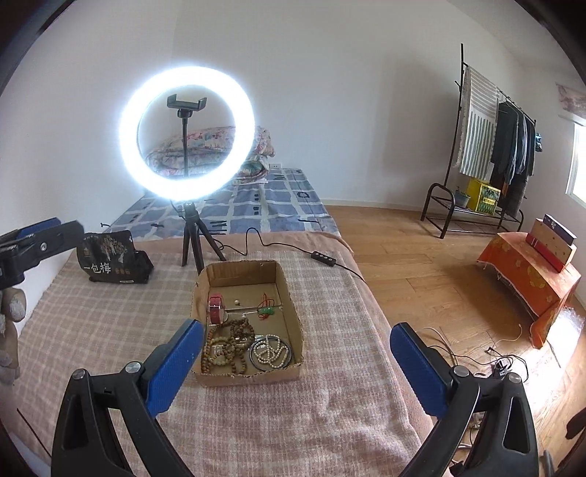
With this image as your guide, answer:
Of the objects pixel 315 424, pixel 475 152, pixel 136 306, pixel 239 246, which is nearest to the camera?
pixel 315 424

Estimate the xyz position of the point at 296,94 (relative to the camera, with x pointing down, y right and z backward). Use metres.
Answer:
(-1.171, 0.014, -1.346)

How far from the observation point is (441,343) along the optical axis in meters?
0.740

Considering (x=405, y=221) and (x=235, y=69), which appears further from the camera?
(x=405, y=221)

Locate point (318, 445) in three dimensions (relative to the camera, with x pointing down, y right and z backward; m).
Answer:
(0.266, 0.032, -0.229)

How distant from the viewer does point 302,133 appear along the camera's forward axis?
5.017 ft

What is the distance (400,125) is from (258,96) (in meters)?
1.164

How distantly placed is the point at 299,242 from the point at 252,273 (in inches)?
9.07

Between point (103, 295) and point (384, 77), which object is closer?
point (103, 295)

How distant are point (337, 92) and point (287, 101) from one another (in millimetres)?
383

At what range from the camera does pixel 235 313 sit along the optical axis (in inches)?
16.99

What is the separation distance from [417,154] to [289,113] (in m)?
1.175

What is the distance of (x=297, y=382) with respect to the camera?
1.053 feet

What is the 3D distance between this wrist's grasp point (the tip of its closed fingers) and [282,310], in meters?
0.325

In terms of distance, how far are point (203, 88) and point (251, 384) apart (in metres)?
0.487

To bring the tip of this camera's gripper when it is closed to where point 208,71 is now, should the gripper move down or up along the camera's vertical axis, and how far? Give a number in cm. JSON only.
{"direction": "up", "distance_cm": 33.9}

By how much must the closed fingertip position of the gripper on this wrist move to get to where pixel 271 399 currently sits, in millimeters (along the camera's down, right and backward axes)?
(184, -37, -165)

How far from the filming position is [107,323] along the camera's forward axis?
1.166 feet

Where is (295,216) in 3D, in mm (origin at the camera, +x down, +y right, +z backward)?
(-150, 3, -878)

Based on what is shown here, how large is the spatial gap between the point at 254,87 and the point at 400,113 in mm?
1187

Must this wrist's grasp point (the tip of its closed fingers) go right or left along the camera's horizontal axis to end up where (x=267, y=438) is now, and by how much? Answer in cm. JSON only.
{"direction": "left", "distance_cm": 3.9}

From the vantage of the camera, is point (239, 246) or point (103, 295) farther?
point (239, 246)

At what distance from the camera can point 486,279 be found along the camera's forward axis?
1.095 metres

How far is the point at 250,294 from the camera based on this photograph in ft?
1.571

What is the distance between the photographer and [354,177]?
5.809 feet

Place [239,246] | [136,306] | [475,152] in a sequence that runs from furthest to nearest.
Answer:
[475,152] > [239,246] > [136,306]

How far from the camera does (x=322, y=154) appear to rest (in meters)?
1.639
